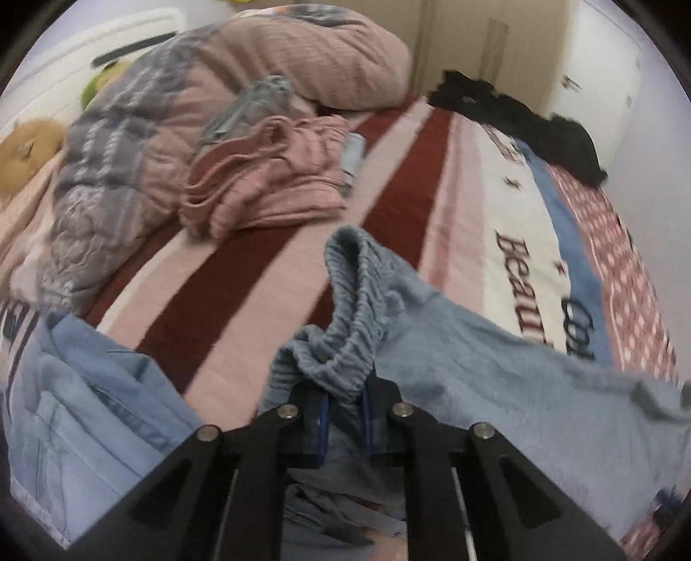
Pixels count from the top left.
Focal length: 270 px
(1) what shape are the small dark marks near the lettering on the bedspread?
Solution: star-shaped
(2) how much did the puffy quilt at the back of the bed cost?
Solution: can't tell from a photo
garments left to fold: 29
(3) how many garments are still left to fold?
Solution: 29 garments
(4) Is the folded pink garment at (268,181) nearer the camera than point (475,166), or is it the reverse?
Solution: the folded pink garment at (268,181)
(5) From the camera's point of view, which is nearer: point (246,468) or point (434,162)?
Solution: point (246,468)
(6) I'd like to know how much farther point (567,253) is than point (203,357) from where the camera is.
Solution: 0.104 m
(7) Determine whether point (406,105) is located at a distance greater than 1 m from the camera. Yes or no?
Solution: no
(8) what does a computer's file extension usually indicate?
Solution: the file's type or format
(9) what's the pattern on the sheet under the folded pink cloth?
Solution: It has wide stripes in dark maroon and pale pink.
